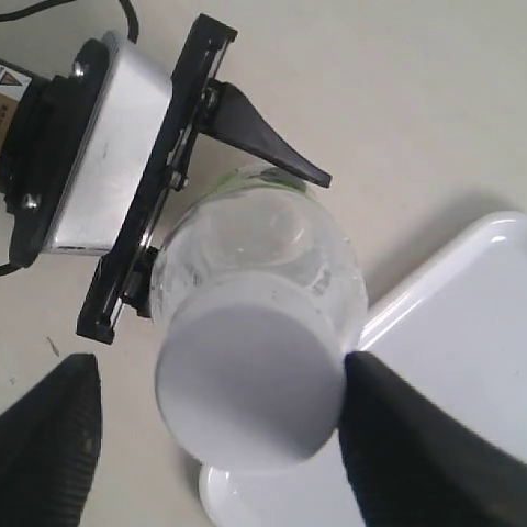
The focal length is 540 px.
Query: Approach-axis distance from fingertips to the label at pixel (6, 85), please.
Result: 14.4 centimeters.
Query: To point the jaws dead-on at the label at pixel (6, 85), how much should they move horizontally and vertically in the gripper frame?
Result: 9.0 centimeters left, 5.5 centimeters up.
